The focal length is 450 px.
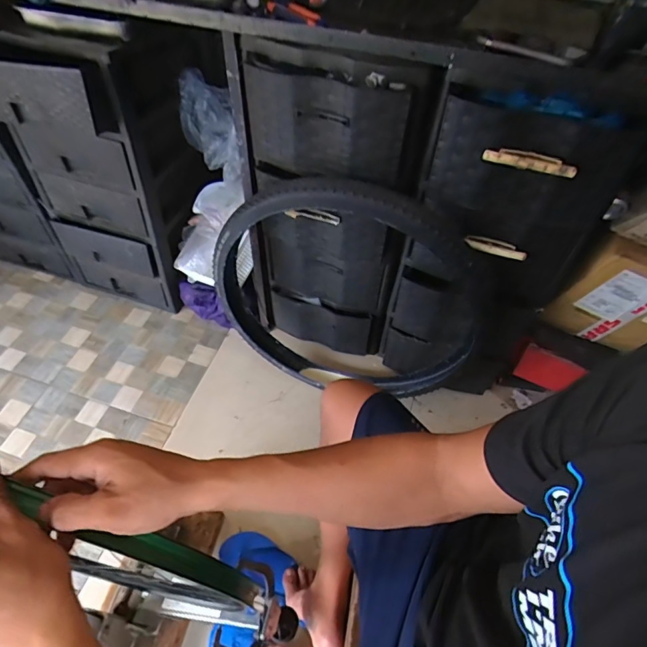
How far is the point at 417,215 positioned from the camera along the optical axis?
818mm

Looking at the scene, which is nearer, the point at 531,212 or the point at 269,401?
the point at 531,212

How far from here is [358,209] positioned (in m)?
0.843

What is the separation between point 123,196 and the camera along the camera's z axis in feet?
3.793

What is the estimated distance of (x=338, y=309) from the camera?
1.225m

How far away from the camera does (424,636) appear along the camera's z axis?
0.462m

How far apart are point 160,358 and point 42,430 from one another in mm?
354

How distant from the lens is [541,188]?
2.420ft

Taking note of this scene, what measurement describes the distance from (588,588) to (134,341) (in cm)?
136.6

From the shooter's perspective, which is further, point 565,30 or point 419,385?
point 419,385

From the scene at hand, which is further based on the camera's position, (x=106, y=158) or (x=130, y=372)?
(x=130, y=372)

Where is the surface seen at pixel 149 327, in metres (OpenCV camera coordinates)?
(-0.551, 0.012, 1.415)

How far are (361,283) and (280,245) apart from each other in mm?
224

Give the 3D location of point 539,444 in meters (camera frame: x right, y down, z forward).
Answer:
(0.153, 0.086, 0.317)

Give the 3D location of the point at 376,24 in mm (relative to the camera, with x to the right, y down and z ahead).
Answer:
(91, -511, 766)

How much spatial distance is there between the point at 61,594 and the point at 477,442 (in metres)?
0.334

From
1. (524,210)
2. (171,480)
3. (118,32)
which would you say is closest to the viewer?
(171,480)

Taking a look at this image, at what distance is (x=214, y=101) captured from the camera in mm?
1136

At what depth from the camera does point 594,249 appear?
926mm

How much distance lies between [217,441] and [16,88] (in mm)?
923

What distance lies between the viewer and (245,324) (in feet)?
3.978

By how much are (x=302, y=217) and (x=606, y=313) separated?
2.379ft

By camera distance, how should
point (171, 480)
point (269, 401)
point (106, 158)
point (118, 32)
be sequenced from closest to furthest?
point (171, 480), point (118, 32), point (106, 158), point (269, 401)
